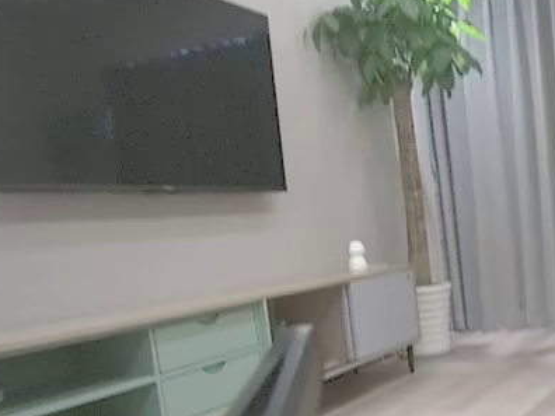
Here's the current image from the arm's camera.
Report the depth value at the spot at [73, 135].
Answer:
223.1 centimeters
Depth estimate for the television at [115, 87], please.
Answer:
236.5 centimeters
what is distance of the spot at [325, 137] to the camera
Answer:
331.7 centimeters
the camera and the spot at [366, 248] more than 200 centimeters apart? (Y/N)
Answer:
Y
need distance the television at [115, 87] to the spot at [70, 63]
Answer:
15.2 centimeters
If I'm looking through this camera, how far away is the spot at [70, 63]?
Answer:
226.0 centimeters
